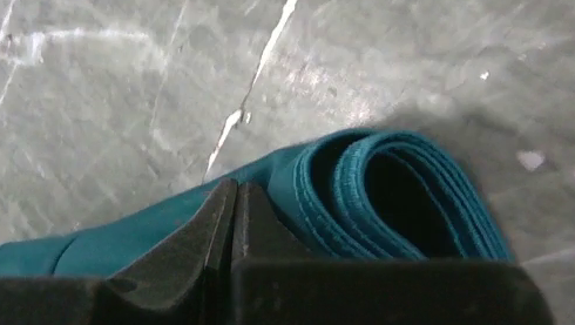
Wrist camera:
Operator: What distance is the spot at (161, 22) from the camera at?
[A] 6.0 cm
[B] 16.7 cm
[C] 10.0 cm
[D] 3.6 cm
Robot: B
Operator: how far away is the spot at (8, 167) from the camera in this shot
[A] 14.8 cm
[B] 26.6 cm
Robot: B
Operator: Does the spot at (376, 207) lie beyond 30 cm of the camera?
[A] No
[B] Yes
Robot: A
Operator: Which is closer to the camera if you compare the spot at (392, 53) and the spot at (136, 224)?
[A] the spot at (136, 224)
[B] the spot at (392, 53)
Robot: B
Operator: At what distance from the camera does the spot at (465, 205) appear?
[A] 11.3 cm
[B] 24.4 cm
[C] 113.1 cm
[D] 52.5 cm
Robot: A
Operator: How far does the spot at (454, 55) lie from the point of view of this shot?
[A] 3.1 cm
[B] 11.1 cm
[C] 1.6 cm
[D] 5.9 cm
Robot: B
